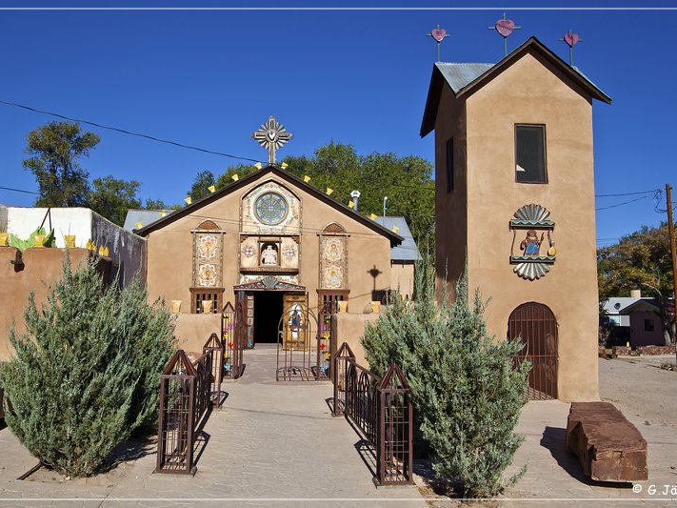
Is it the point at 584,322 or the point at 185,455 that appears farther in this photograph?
the point at 584,322

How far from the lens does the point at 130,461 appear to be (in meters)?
7.90

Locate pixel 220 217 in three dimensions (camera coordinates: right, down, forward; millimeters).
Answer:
(-4709, -1442, 24155)

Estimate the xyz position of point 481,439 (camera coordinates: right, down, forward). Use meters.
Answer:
(1.59, 2.07, 6.82)

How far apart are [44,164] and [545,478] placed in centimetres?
4135

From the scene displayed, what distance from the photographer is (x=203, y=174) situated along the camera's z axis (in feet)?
207

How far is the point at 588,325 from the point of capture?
14.4 m

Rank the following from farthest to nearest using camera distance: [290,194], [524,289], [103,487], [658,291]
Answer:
[658,291], [290,194], [524,289], [103,487]

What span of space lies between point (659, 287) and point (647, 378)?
1546 centimetres

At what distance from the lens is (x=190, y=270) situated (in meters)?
23.6

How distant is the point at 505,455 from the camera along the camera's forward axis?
267 inches

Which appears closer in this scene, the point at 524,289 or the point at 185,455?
the point at 185,455

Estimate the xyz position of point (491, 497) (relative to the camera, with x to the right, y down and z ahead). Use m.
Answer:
(1.75, 2.78, 7.00)

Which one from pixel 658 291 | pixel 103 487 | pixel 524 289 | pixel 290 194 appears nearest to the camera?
pixel 103 487

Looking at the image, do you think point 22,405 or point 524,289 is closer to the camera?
point 22,405

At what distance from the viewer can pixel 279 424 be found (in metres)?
10.6

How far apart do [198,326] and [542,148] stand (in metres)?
9.64

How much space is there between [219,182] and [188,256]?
115 ft

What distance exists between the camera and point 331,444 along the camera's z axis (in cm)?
938

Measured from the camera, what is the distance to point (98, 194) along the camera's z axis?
158ft

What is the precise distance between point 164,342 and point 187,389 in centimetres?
109

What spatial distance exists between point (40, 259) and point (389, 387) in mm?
7630

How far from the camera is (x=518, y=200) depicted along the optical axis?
14.4 m
